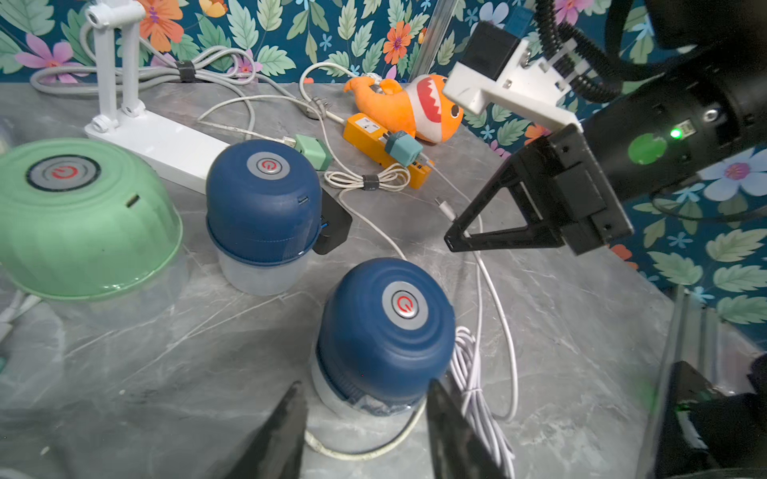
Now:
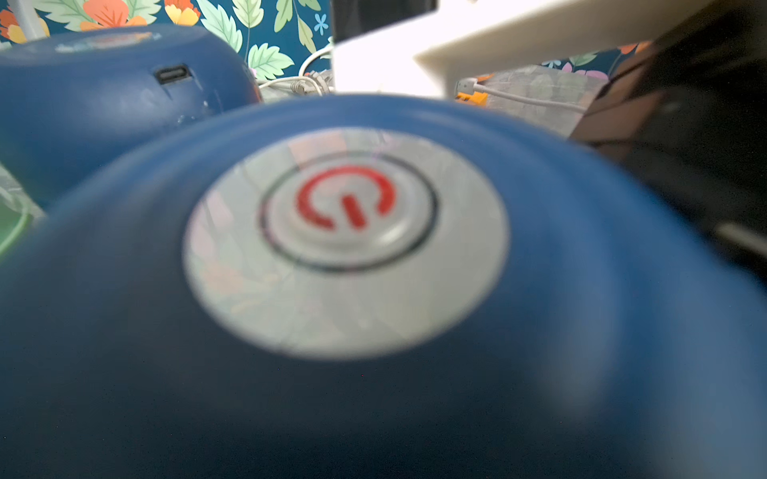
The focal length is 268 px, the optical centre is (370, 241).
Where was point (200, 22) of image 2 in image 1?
[226, 16]
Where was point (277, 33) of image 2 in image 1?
[288, 40]
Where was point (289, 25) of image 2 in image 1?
[299, 37]
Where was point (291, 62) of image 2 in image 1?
[294, 66]
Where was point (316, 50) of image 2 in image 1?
[317, 62]
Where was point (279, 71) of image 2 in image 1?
[282, 70]
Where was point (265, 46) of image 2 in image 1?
[275, 48]
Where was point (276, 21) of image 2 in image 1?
[290, 31]
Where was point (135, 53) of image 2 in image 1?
[288, 185]
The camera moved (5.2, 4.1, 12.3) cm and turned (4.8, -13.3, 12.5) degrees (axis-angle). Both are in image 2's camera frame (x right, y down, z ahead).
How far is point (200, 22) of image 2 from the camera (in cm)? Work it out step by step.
Match in image 1: (226, 16)
Lens distortion: small, but non-square pixels can throw off triangulation
Estimated depth ~ 36.2 cm
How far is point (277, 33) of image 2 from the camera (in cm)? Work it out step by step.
Match in image 1: (288, 40)
Lens distortion: small, but non-square pixels can throw off triangulation
Estimated depth ~ 41.9 cm
